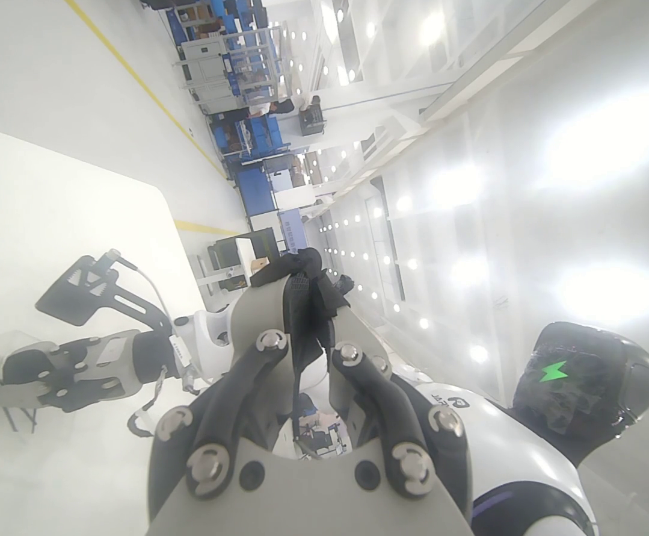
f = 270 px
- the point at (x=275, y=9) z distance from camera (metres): 4.96
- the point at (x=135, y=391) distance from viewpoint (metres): 0.27
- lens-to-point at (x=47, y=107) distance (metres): 1.44
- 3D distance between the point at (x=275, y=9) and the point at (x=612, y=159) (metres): 5.49
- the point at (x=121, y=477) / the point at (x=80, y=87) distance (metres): 2.40
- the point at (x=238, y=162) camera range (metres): 5.95
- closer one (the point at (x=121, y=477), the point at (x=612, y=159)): point at (x=121, y=477)
